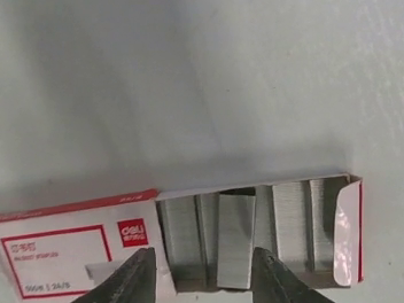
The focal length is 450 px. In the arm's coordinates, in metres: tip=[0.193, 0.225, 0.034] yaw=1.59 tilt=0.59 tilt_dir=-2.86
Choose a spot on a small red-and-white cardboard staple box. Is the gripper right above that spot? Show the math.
Small red-and-white cardboard staple box: pixel (65, 248)
Going straight down, the gripper lands at: (210, 244)
Error right in the picture ≈ -0.052 m
Error up in the picture ≈ -0.003 m
Picture right, in the arm's axes = (cos(yaw), sin(yaw)) = (cos(1.59), sin(1.59)) = (-0.019, 1.000)
Picture up, in the arm's axes = (-sin(yaw), cos(yaw)) = (-1.000, -0.019)
Move = error right × picture right + error up × picture up = -0.052 × (-0.019, 1.000) + (-0.003) × (-1.000, -0.019) = (0.004, -0.052) m
Goal = tip + move = (0.193, 0.225) + (0.004, -0.052) = (0.197, 0.173) m
Distance to move = √(0.004² + (-0.052)²) = 0.052 m
Lined up (within 0.02 m)? 0.052 ≥ 0.02, so no
